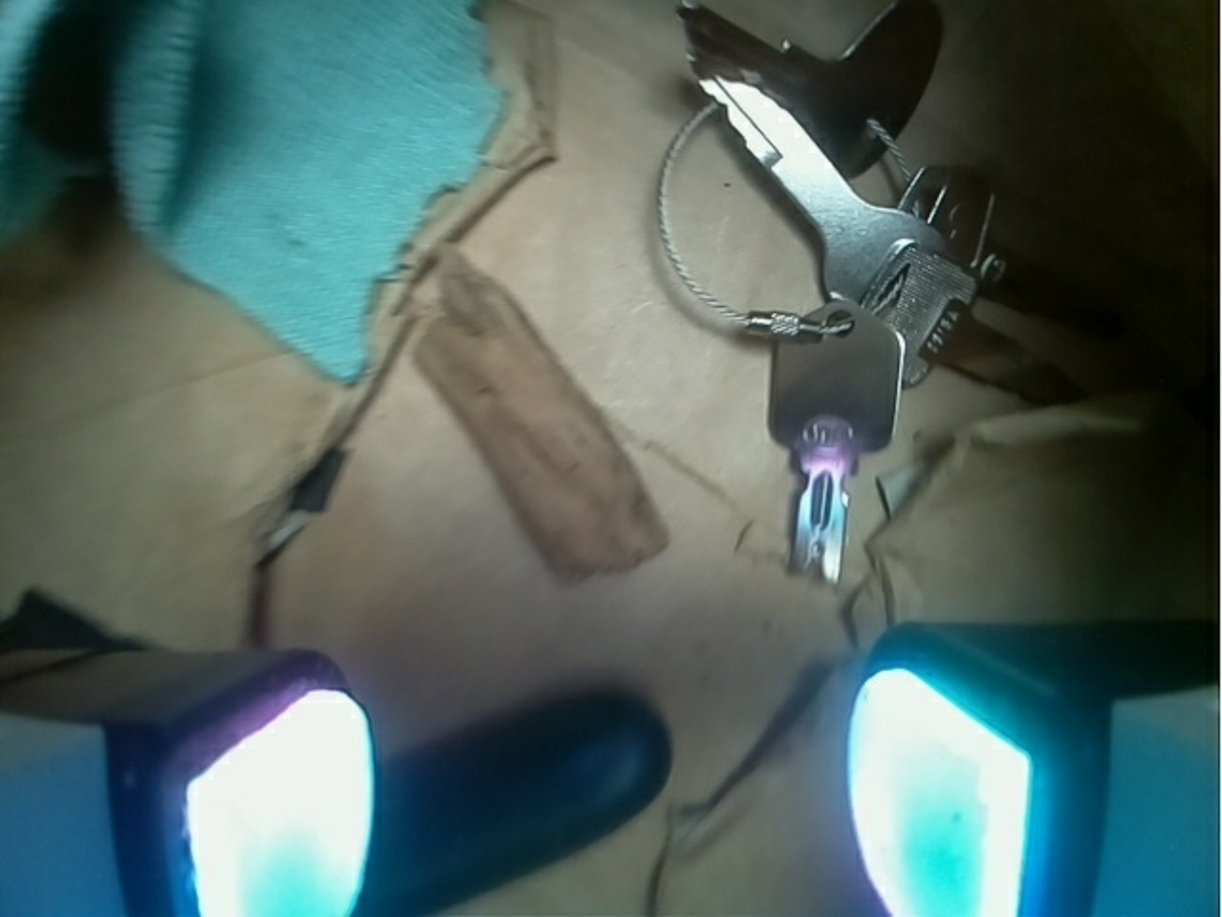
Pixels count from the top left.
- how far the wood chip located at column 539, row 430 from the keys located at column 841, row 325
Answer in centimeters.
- About 6.1 cm apart.
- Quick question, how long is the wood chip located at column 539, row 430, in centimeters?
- 6.3 cm end to end.
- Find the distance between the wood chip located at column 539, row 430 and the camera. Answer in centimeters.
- Roughly 11.4 cm.
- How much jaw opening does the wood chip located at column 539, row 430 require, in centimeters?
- 2.2 cm
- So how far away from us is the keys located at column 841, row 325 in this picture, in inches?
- That's 4.7 in.
